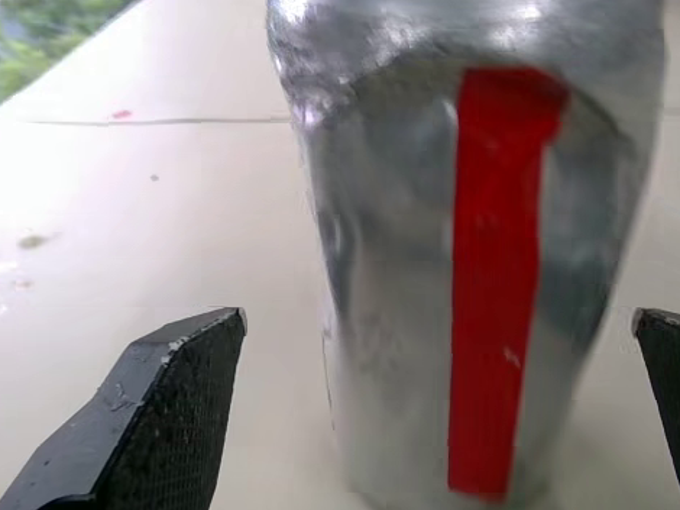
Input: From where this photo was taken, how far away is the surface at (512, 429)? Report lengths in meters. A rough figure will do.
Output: Somewhere near 0.09 m.
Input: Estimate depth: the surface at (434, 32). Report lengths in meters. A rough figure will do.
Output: 0.06 m from the camera.
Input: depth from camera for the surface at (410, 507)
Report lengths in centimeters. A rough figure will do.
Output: 11 cm.
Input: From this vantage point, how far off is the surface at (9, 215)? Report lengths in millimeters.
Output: Around 244 mm.
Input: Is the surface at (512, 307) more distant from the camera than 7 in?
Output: No.
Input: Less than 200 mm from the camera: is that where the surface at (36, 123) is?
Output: No.
